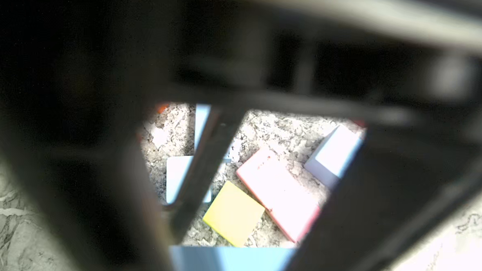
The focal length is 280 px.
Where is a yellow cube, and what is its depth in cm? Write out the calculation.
Pixel: (233, 214)
Opposite edges: (213, 201), (254, 228)
Apparent size = sqrt((254 - 213)^2 + (228 - 201)^2) = 49 px
True size: about 3.0 cm
Distance = focal length * true size / apparent size = 280 * 3.0 / 49 = 17.1 cm
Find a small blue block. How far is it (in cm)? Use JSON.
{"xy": [329, 161], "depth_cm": 17.9}
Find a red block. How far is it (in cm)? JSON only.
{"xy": [293, 207], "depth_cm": 18.5}
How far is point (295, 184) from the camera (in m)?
0.189
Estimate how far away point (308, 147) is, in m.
0.209
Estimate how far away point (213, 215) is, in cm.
17.7
